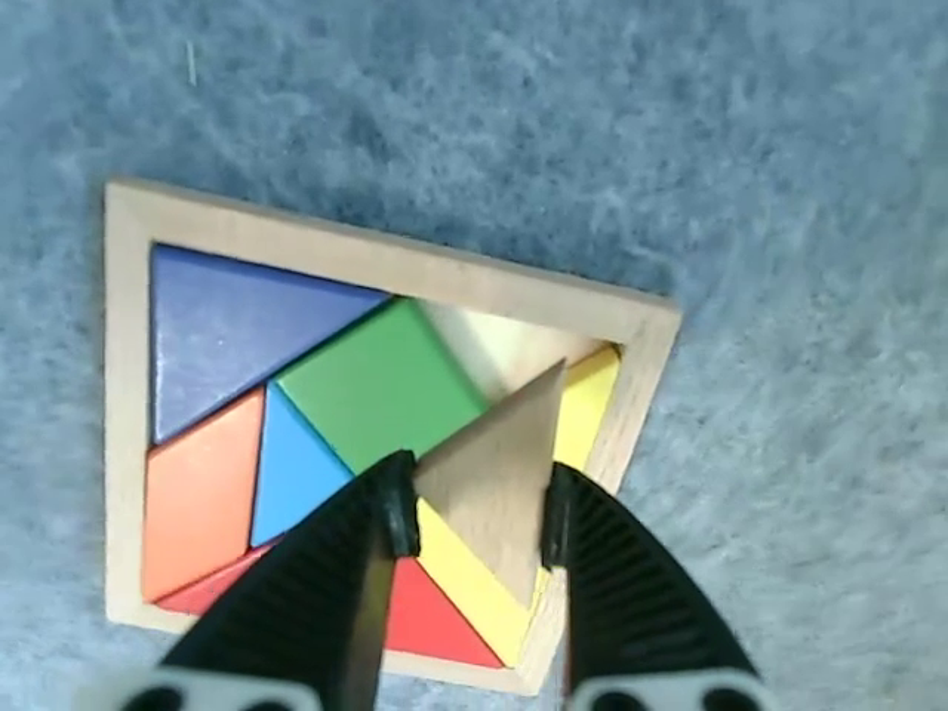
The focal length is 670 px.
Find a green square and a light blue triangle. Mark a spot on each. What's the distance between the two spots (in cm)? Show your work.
Green square: at (378, 387), depth ≈ 14.7 cm
Light blue triangle: at (295, 465), depth ≈ 15.6 cm
Gap in the image plane ≈ 2.8 cm
Depth gap = 15.6 - 14.7 = 0.9 cm
Total distance = sqrt(gap in the image plane^2 + depth gap^2) = sqrt(2.8^2 + 0.9^2) = 2.9 cm
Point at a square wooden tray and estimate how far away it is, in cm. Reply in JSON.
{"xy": [126, 369], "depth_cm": 14.8}
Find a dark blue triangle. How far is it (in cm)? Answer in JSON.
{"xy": [221, 332], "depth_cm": 14.3}
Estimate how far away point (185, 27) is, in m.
0.126
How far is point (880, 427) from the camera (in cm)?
16.3
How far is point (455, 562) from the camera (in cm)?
16.8
